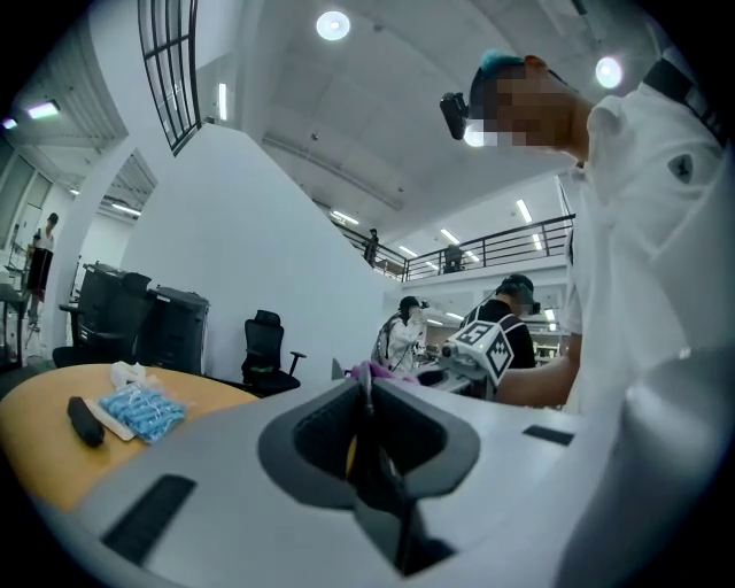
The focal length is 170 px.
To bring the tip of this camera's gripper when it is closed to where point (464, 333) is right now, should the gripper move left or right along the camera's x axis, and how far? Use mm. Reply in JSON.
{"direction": "right", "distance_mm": 158}

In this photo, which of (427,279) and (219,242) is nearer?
(219,242)

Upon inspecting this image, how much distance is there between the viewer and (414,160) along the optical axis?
4.192 meters

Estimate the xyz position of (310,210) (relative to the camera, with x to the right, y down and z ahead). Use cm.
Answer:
(-82.5, -126.3, 242.8)

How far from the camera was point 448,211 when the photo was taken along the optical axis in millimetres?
4746

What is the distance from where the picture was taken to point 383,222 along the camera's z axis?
721.8 centimetres

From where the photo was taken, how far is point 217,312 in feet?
5.585

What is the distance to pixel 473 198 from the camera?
4.017 metres

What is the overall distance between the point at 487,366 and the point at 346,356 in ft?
8.746

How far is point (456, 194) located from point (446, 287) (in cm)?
297.6

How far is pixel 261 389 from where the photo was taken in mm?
1355

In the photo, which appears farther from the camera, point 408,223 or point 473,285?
point 408,223

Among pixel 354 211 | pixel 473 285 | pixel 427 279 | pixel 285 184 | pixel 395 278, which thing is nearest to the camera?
pixel 285 184

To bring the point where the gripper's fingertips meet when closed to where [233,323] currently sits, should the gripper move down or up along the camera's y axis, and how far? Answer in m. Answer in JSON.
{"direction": "down", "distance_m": 0.313}

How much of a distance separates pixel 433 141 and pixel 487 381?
5.484 meters

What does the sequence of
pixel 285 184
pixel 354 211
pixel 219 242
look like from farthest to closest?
pixel 354 211 > pixel 285 184 > pixel 219 242

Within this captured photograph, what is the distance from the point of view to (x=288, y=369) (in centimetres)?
212.8

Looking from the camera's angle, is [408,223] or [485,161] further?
[408,223]

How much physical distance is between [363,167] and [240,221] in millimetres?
4619

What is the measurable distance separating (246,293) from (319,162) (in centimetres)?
518.5

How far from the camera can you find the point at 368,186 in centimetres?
553.9

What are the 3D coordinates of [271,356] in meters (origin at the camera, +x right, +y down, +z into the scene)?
(-1.099, 0.748, 1.832)

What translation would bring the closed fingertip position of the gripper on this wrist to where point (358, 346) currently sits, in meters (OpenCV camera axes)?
(-0.107, 0.830, 2.696)

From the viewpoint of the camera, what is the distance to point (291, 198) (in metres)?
2.260

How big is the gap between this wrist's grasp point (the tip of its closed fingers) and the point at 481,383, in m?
0.180

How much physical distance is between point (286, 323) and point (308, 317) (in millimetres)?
311

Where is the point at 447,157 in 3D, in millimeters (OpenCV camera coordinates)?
(2258, -3717, 3754)
